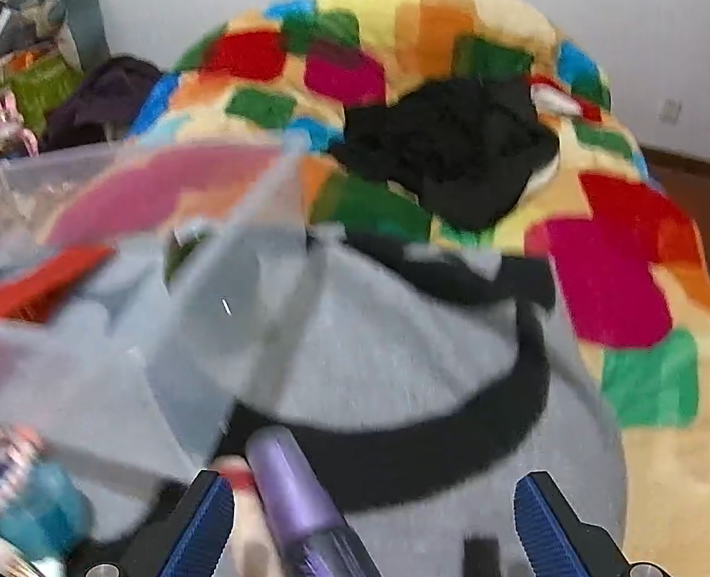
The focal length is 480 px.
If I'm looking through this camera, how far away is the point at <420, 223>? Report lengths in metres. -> 0.520 m
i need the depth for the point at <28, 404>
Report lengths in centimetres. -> 15.4 cm
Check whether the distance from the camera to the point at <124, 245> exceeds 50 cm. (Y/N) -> N
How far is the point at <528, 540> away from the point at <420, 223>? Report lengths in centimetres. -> 44.8 cm
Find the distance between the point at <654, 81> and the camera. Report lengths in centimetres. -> 143.2 cm
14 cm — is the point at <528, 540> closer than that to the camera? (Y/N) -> Y
